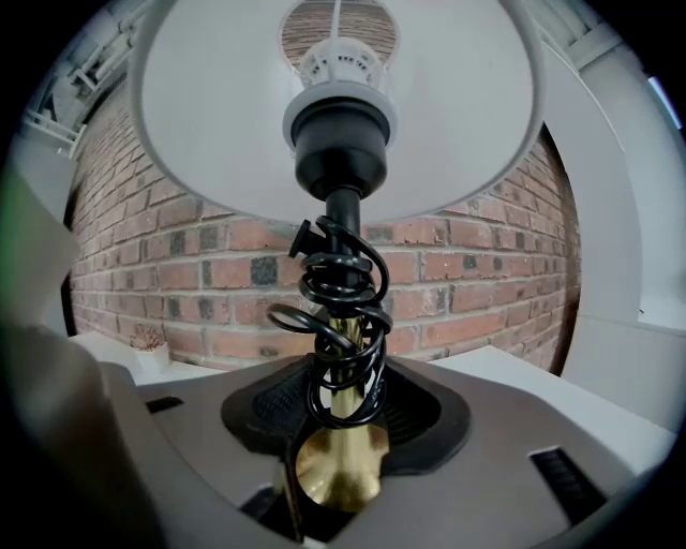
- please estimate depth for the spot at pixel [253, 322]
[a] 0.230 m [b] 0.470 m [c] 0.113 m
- a
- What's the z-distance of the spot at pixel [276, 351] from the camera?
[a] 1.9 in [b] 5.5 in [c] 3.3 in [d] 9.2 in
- d
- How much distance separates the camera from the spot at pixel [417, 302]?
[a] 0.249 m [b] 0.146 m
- a
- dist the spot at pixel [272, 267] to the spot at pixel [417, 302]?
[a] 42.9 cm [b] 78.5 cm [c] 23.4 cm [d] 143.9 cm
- c
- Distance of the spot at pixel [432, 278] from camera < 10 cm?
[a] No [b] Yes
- a
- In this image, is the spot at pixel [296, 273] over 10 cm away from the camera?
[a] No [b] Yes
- b
